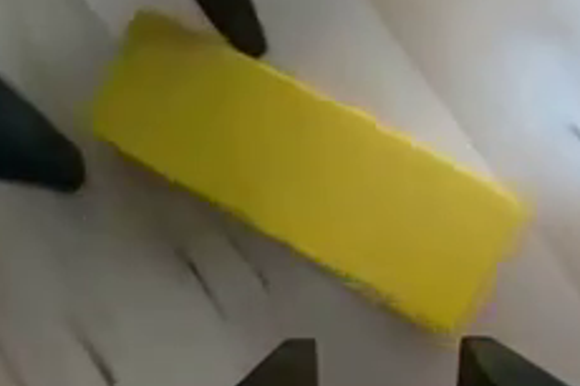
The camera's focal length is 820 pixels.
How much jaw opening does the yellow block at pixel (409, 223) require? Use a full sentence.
To grasp the yellow block at pixel (409, 223), the gripper must open about 2.4 cm.
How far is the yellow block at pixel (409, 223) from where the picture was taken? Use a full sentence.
Relative to the camera, the yellow block at pixel (409, 223) sits at a depth of 13.1 cm.
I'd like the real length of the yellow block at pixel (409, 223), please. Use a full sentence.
The longest side of the yellow block at pixel (409, 223) is approximately 7.3 cm.
